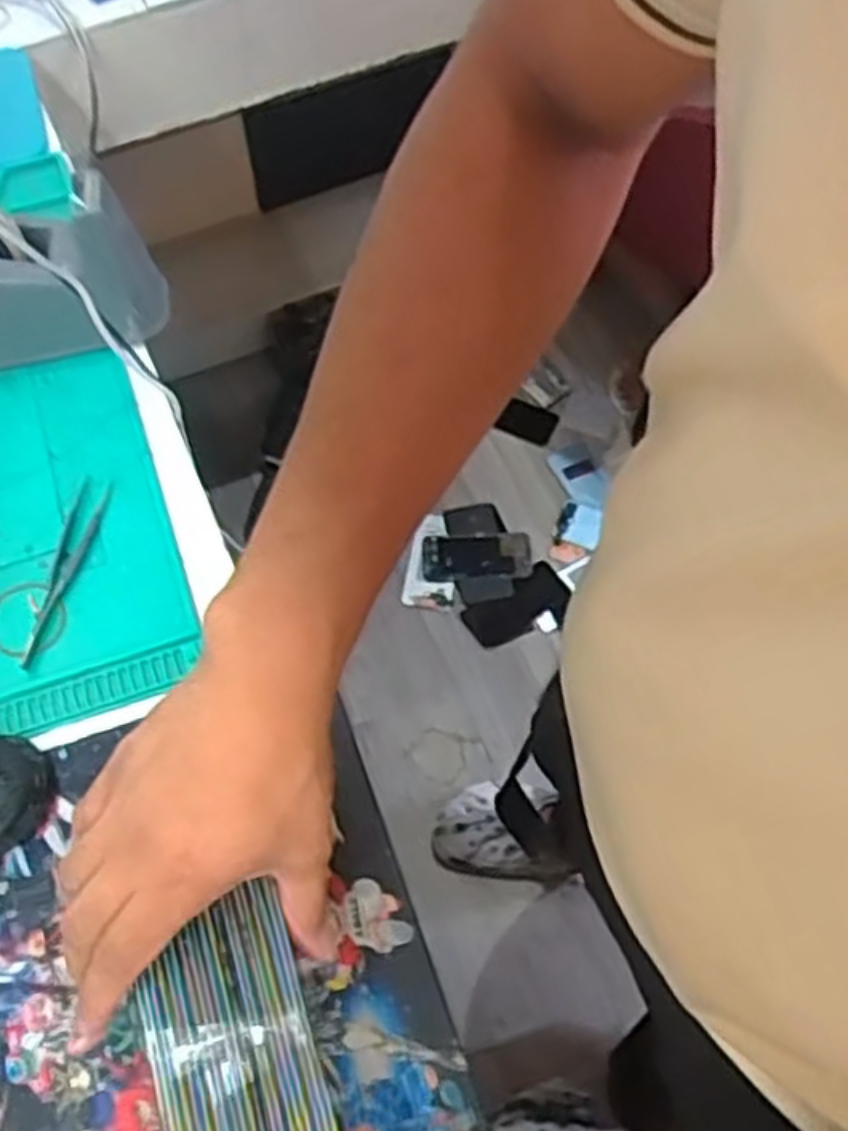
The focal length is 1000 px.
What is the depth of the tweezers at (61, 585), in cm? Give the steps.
Opposite edges: (88, 480), (28, 669)
Real size across the line of sight: about 11.7 cm
Apparent size = sqrt((88 - 28)^2 + (669 - 480)^2) = 198 px
Distance = focal length * real size / apparent size = 1000 * 11.7 / 198 = 59.1 cm
